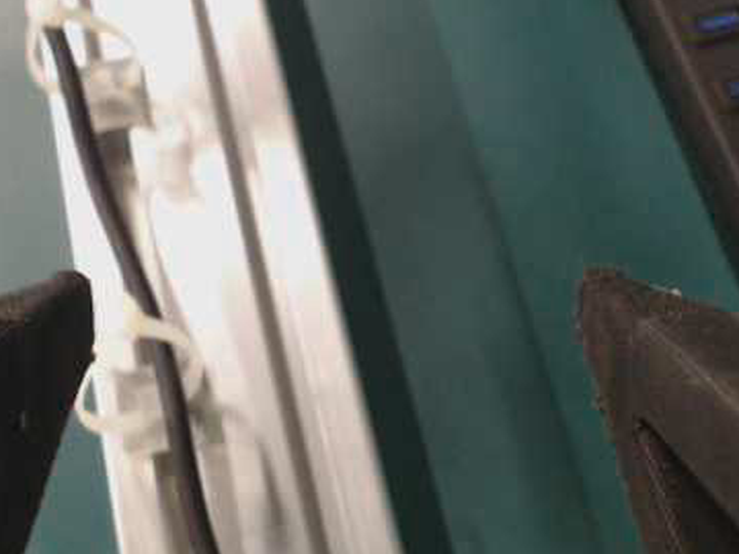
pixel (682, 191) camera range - 33.8 centimetres
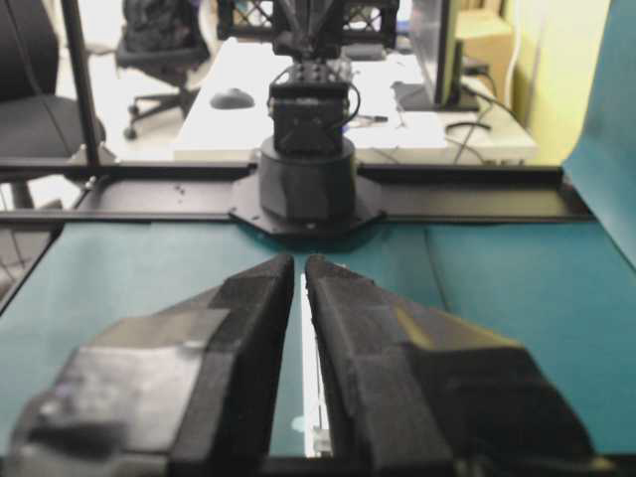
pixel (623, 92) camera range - 71.9 centimetres
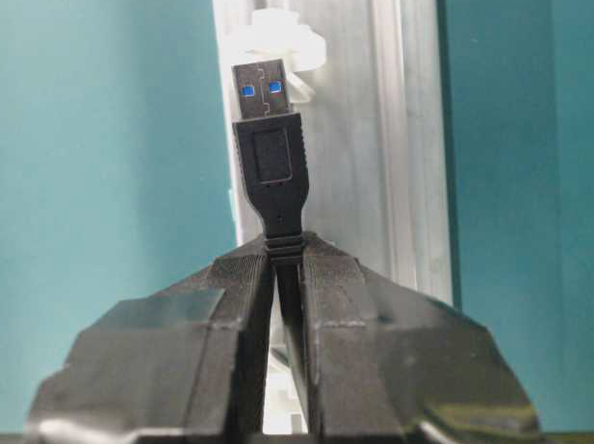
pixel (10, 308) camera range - 20.1 centimetres
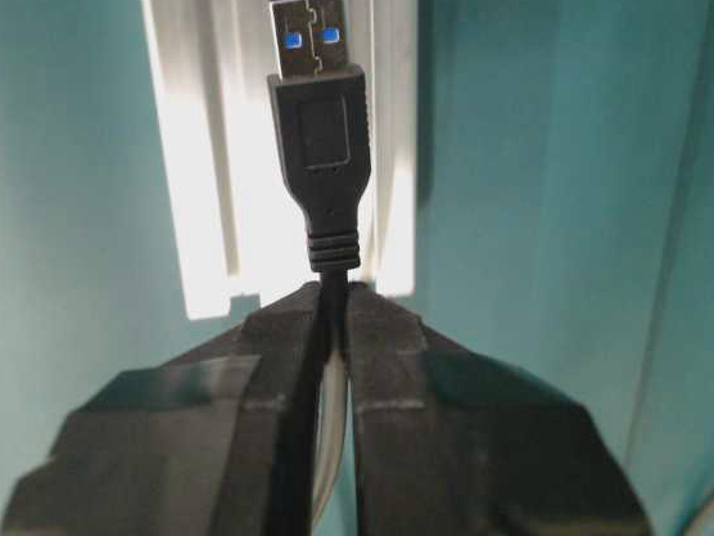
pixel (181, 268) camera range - 21.9 centimetres
